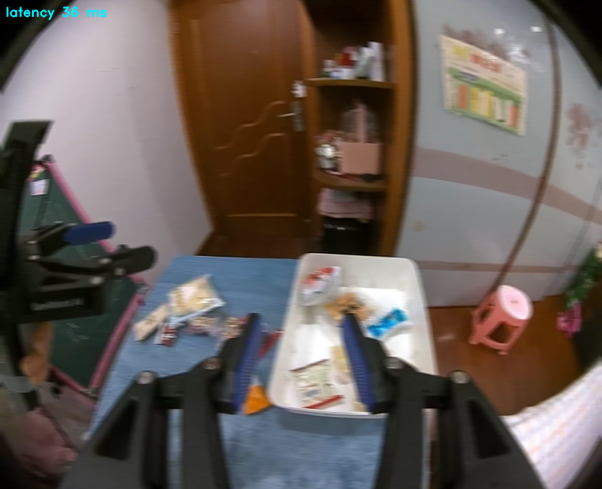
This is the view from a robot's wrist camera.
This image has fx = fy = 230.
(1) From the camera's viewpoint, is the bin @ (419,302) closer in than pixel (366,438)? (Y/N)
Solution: N
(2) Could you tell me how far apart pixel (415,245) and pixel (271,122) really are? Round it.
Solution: 1.08m
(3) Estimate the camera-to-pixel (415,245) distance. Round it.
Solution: 0.94m
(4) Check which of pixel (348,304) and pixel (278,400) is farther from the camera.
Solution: Pixel (348,304)
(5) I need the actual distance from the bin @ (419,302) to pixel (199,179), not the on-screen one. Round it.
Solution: 1.67m
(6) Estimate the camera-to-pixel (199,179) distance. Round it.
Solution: 1.55m
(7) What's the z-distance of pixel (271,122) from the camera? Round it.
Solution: 1.24m
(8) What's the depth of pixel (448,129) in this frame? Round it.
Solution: 0.59m
